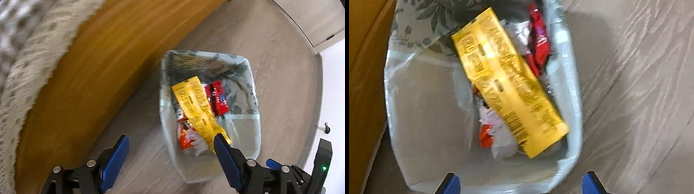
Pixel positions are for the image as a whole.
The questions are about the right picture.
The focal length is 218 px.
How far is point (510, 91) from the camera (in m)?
0.331
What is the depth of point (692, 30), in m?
0.312
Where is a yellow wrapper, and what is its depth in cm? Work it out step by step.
Pixel: (506, 83)
Edge pixels: (483, 100), (531, 70)
Size in the image = √((531 - 483)² + (100 - 70)²) = 57 px
Physical size ≈ 8.9 cm
Depth = focal length · physical size / size in the image = 218 · 8.9 / 57 = 34.0 cm
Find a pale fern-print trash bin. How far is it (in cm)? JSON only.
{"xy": [425, 133], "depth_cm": 28.8}
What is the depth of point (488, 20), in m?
0.341
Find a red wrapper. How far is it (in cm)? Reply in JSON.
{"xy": [539, 37], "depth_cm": 32.0}
